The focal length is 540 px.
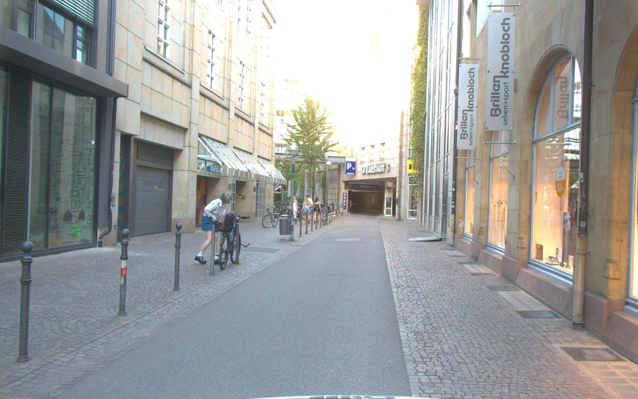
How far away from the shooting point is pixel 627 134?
585cm

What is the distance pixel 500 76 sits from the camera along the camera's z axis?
33.5 ft

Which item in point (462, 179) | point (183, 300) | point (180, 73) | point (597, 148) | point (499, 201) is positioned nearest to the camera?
point (597, 148)

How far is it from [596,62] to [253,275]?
7.06 metres

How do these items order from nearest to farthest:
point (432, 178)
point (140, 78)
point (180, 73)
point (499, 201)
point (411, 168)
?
point (499, 201)
point (140, 78)
point (180, 73)
point (432, 178)
point (411, 168)

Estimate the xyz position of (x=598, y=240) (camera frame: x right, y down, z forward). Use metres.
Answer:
(3.24, 0.50, 6.33)

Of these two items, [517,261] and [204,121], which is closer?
[517,261]

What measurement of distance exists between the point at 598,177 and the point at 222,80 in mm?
21417

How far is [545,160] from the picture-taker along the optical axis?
973 cm

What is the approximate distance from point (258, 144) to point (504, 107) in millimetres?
23257

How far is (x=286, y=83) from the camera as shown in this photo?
51.3 meters

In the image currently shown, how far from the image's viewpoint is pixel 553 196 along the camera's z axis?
976 cm

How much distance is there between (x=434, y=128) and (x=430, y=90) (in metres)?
3.38

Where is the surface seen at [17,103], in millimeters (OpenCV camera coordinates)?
(-6285, -1799, 10989)

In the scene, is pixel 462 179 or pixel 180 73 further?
pixel 180 73

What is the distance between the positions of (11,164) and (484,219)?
10.8 metres

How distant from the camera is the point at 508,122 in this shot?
10231mm

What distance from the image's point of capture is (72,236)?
1433 centimetres

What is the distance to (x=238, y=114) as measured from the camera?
28.0 meters

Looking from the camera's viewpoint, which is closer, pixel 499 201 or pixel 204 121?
pixel 499 201

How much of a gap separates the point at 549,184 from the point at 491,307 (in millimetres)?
3163

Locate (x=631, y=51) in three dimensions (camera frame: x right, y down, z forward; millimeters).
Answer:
(3239, -1455, 5656)

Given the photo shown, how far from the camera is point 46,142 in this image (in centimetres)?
1438
